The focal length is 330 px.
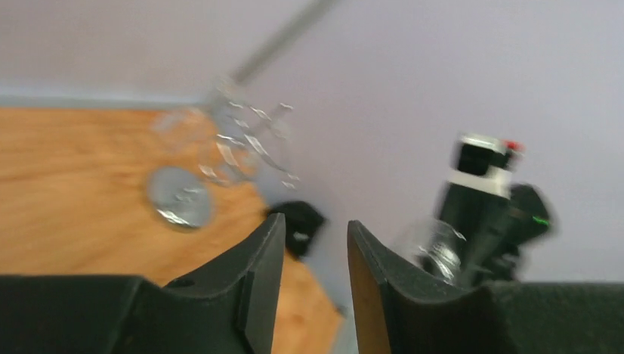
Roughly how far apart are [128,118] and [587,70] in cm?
95.5

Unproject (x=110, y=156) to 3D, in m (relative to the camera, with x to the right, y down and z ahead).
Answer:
(-0.353, -0.036, 0.571)

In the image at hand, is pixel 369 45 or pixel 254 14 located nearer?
pixel 254 14

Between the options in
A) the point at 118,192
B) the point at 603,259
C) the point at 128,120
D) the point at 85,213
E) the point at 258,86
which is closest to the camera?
the point at 85,213

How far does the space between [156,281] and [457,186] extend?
46.4cm

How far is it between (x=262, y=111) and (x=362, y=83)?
305mm

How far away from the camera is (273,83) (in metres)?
0.936

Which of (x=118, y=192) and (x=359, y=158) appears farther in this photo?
(x=359, y=158)

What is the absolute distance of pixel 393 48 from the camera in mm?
808

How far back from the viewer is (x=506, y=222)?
13.16 inches

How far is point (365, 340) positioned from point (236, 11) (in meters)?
0.688

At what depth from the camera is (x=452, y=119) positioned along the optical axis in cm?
78.7

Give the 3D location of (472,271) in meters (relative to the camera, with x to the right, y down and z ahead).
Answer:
(0.166, 0.098, 0.332)

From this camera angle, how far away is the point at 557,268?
758 mm

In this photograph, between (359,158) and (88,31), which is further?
(359,158)

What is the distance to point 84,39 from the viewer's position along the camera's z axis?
0.496m

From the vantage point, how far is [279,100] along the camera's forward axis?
36.96 inches

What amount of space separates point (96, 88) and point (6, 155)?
8.42 inches

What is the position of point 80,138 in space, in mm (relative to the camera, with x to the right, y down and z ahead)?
(-385, -63, 541)

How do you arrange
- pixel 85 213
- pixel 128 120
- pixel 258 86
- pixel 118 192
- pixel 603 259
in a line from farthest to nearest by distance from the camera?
1. pixel 258 86
2. pixel 603 259
3. pixel 128 120
4. pixel 118 192
5. pixel 85 213

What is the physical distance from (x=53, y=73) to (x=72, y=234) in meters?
0.265

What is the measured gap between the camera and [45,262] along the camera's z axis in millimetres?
410

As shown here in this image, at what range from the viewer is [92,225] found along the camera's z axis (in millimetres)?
482
